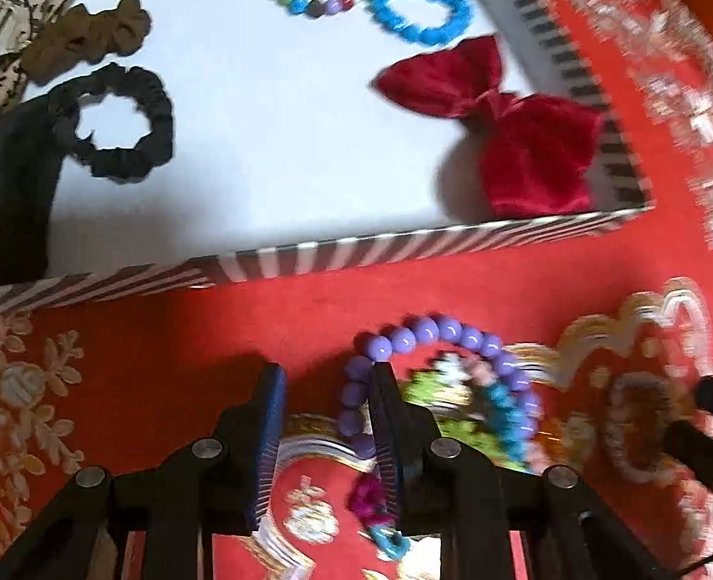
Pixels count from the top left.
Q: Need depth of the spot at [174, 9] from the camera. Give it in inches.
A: 6
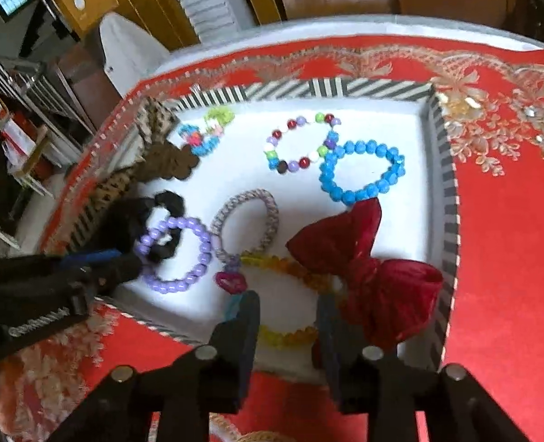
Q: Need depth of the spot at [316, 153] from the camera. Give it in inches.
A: 9
